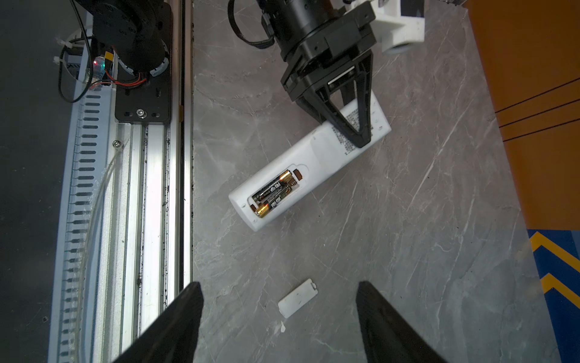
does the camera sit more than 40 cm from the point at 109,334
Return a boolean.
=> false
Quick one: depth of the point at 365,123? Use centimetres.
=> 20 cm
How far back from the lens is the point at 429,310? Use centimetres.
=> 36 cm
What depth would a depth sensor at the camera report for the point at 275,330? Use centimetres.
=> 29 cm
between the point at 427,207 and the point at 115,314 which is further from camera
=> the point at 427,207
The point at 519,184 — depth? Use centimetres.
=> 48 cm
